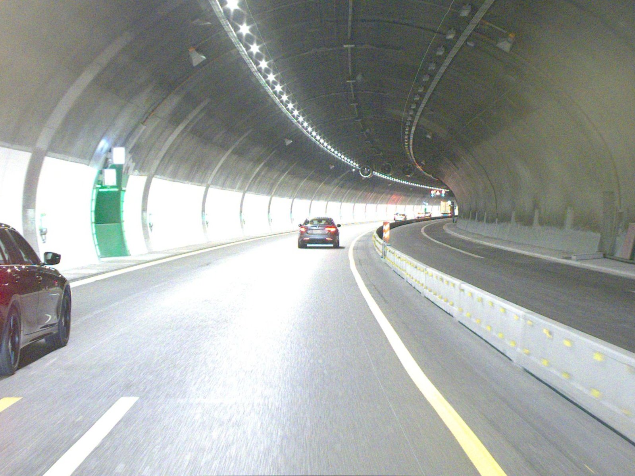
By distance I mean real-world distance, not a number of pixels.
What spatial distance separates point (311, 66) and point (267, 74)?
3.69 meters

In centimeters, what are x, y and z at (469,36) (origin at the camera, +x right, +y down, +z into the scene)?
(516, -680, 4626)

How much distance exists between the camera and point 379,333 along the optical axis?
57.6 feet

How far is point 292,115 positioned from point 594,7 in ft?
147

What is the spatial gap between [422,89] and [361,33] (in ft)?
68.3

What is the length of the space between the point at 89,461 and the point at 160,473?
2.08ft

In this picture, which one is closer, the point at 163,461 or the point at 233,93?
the point at 163,461

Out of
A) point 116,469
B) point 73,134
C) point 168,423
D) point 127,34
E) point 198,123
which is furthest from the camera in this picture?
point 198,123

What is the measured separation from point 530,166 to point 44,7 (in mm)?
43960

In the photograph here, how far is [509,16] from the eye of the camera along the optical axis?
39.7 metres

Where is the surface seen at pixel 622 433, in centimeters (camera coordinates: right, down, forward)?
(212, 135, 949)

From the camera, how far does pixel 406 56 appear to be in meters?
56.5

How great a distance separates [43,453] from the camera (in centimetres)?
859

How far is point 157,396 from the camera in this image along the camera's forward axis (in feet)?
37.1

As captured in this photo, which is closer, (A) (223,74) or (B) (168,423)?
(B) (168,423)

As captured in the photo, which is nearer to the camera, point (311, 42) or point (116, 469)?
point (116, 469)

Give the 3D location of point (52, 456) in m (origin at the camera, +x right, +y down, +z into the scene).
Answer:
(-1.66, 1.36, 8.53)

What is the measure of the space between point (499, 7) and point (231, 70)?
555 inches

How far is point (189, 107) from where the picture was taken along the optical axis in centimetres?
4966

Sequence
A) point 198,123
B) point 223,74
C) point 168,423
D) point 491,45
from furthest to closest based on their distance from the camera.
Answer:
point 198,123, point 223,74, point 491,45, point 168,423

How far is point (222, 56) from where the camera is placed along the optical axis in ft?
147

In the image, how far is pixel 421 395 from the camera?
38.0ft

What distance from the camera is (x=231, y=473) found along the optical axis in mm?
7947
